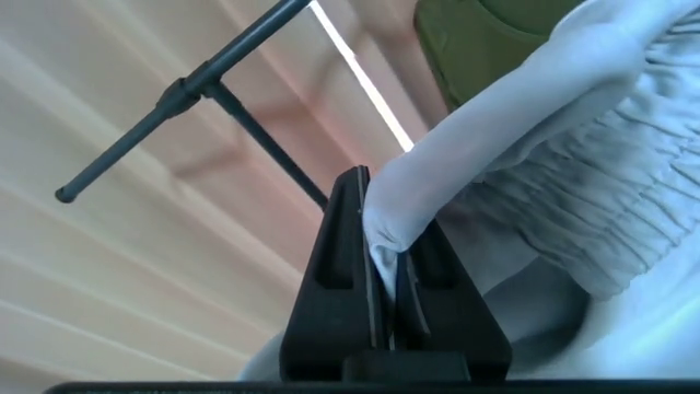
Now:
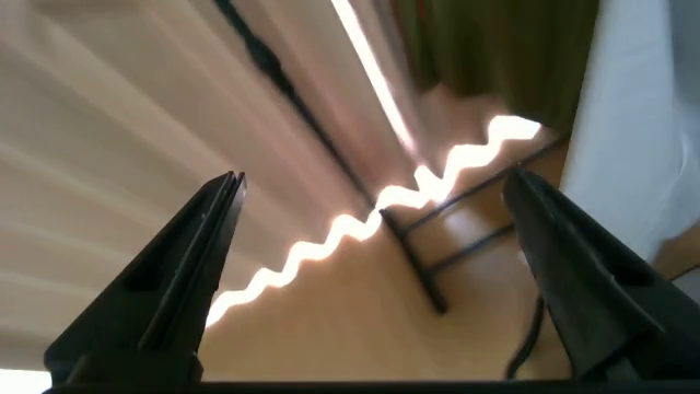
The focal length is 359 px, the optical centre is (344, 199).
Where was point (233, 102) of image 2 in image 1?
[316, 225]
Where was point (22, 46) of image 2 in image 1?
[167, 193]
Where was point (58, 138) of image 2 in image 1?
[180, 253]
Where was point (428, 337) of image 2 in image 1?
out of view
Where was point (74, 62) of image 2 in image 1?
[198, 203]
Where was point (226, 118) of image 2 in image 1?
[310, 238]
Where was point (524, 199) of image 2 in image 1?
on the gripper
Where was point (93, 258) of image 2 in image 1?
[192, 344]
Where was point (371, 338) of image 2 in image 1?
out of view
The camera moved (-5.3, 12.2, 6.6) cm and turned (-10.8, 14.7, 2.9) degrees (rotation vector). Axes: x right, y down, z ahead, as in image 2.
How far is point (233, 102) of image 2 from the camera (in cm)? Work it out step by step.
Match in image 1: (316, 225)
Lens distortion: small
With the camera's turn undone = (316, 225) rotated by (10.8, -14.7, -2.9) degrees = (218, 160)
Disparity in y = 160 - 102 = 58 px
Pixels from centre = 160 - 199 = -39 px
Depth = (focal length * move down - pixels from centre * move ahead) / disparity = (359 * 12.2 - (-39) * 6.6) / 58 = (4379.8 - (-257.4)) / 58 = 4637.2 / 58 = 80.0 cm
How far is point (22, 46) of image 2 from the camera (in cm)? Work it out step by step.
Match in image 1: (167, 193)
Lens distortion: small
With the camera's turn undone = (167, 193) rotated by (10.8, -14.7, -2.9) degrees = (25, 130)
Disparity in y = 130 - 46 = 84 px
Pixels from centre = 130 - 199 = -69 px
Depth = (focal length * move down - pixels from centre * move ahead) / disparity = (359 * 12.2 - (-69) * 6.6) / 84 = (4379.8 - (-455.4)) / 84 = 4835.2 / 84 = 57.6 cm
